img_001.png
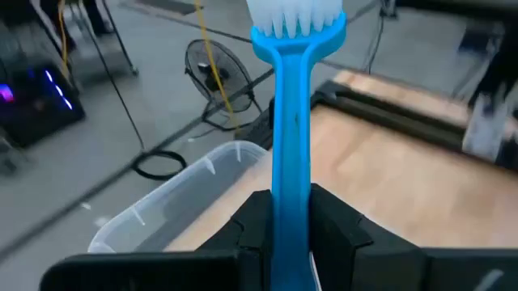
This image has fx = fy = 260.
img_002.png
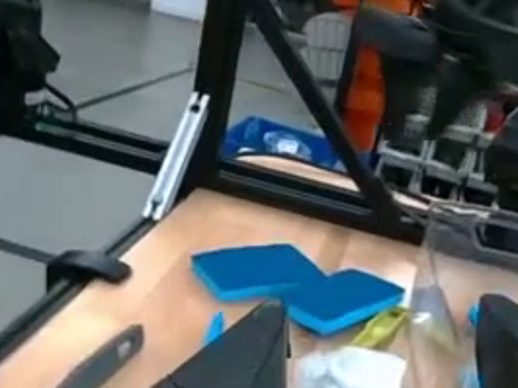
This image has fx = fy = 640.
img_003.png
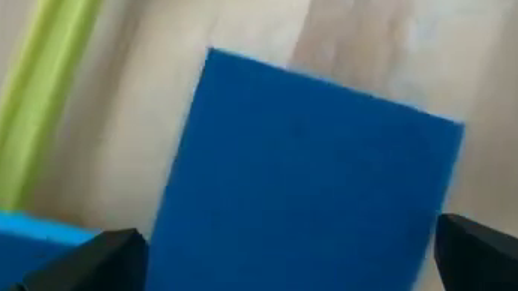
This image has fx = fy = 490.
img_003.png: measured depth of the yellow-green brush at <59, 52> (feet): 0.4
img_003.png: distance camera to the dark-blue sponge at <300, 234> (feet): 0.4
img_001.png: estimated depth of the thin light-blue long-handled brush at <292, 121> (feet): 0.3
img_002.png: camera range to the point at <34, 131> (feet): 2.5
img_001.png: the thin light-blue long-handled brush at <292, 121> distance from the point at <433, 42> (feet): 9.9
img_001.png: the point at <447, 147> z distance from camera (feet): 1.5
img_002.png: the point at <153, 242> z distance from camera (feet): 1.9
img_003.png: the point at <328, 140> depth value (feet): 0.4
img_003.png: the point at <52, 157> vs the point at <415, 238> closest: point at <415, 238>
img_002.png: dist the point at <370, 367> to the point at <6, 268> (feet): 6.6
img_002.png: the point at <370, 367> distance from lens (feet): 0.6
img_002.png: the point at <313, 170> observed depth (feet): 2.6
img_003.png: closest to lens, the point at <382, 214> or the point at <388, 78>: point at <382, 214>
